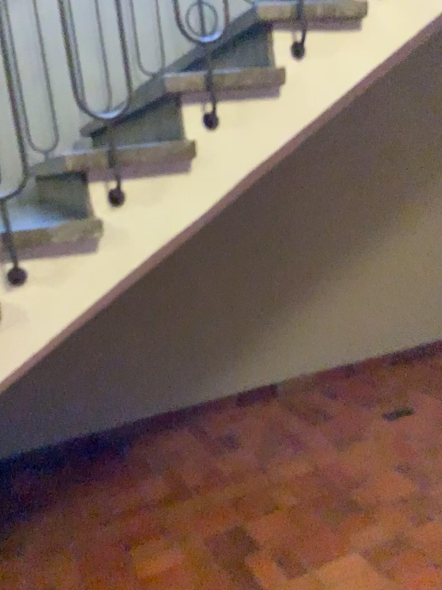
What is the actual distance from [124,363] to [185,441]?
0.58 metres

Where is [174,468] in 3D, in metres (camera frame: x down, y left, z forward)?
(0.93, 0.25, 3.10)

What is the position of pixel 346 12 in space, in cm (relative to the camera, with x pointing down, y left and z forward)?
(-85, -38, 174)

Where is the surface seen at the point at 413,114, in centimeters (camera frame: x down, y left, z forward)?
(-123, -131, 393)

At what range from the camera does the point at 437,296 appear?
4.28 m

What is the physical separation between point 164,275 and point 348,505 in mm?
1628

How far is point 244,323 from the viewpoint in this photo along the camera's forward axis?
146 inches

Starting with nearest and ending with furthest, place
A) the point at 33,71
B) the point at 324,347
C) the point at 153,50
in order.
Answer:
1. the point at 33,71
2. the point at 153,50
3. the point at 324,347

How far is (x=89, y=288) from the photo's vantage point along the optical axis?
1568mm

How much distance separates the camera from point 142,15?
10.0 ft

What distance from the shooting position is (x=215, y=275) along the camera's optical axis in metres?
3.58

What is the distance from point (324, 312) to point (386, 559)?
1.88 m

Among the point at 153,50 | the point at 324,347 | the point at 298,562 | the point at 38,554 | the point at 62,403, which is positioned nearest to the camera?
the point at 298,562

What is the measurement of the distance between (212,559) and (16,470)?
4.54ft

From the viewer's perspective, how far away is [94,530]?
104 inches

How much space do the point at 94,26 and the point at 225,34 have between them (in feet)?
5.25

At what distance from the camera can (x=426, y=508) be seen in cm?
256

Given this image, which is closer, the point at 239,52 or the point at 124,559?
the point at 239,52

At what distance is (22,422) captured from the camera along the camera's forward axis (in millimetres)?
3272

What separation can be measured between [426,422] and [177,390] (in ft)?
4.83

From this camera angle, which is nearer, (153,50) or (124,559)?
(124,559)

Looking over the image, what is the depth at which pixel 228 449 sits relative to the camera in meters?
3.25

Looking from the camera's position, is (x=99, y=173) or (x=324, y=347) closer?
(x=99, y=173)
